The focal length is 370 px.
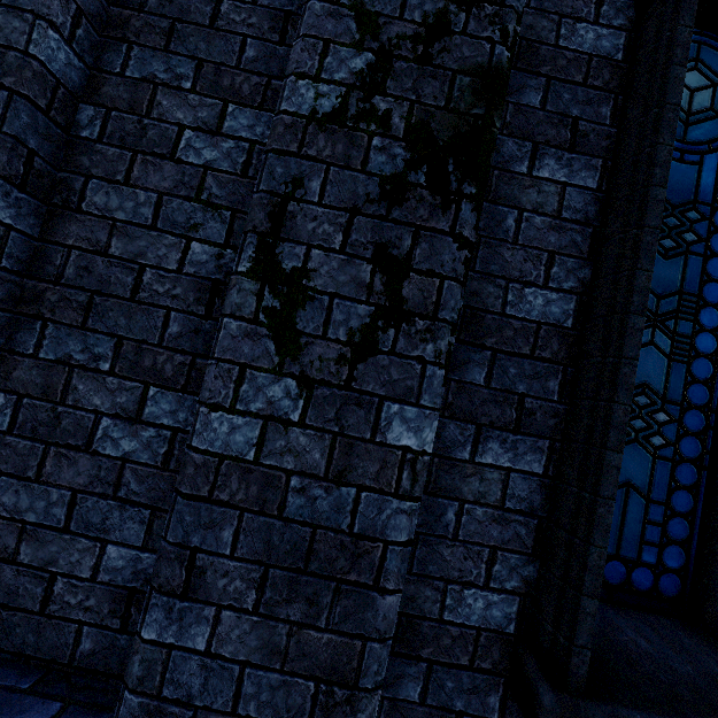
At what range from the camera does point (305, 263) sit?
5.12 ft

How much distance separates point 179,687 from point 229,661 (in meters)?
0.21

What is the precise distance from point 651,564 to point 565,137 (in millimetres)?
2517

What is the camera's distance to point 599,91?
1.97 metres

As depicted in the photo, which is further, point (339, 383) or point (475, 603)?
point (475, 603)

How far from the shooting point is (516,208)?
6.24 ft

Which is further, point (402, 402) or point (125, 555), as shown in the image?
point (125, 555)

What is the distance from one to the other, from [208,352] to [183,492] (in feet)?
2.16

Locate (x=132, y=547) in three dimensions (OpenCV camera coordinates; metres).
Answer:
(-1.06, 0.88, 1.72)

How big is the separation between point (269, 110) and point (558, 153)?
153 cm

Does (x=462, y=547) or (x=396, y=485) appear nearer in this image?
(x=396, y=485)

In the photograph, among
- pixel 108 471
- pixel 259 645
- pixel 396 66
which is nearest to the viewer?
pixel 259 645

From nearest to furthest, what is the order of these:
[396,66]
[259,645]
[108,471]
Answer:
[259,645], [396,66], [108,471]

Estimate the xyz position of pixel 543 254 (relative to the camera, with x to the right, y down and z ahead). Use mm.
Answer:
(951, -536, 1883)

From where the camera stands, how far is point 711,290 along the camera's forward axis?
2349mm

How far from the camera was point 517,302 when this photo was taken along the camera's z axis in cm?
186

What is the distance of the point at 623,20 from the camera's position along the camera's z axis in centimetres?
200

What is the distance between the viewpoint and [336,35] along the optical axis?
5.42 feet

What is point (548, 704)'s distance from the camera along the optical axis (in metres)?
1.42

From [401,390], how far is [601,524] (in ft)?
3.25

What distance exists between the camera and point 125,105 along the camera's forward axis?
1.91 meters

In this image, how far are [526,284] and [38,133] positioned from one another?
244 centimetres

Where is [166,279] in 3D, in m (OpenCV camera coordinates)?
(-0.96, -0.39, 1.83)
